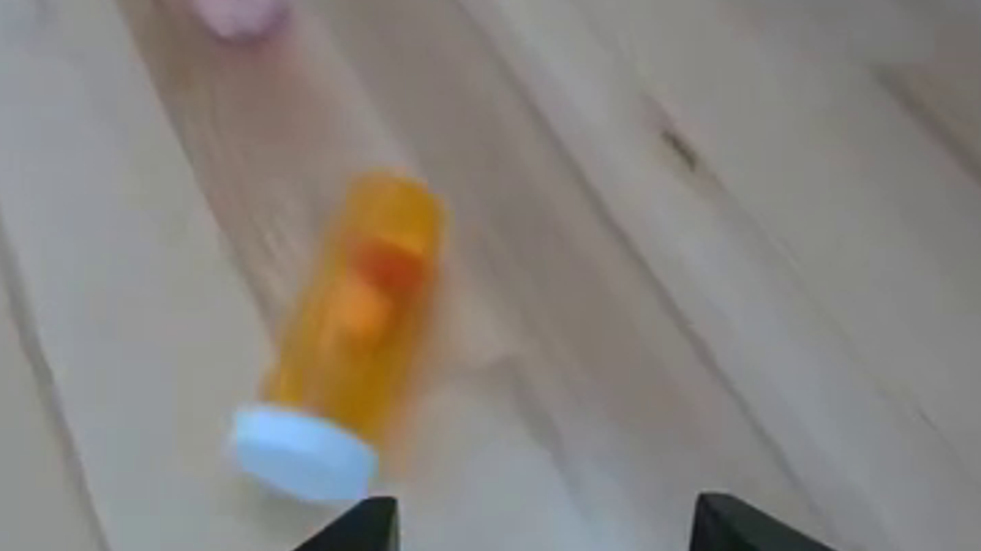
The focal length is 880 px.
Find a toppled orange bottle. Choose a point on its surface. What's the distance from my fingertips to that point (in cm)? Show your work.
Where the fingertips would meet: pixel (553, 533), depth ≈ 10.9 cm
Toppled orange bottle: pixel (306, 435), depth ≈ 14.9 cm
Ahead = object depth − fingertip depth = 14.9 − 10.9 = 4.0 cm
Right of the fingertips ≈ -3.8 cm
Down from the fingertips ≈ -1.0 cm
Total distance = √(ahead² + right² + down²) = √(4.0² + (-3.8)² + (-1.0)²) = 5.6 cm
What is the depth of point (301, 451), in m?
0.149
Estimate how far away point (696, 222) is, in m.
0.190
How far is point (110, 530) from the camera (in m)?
0.166
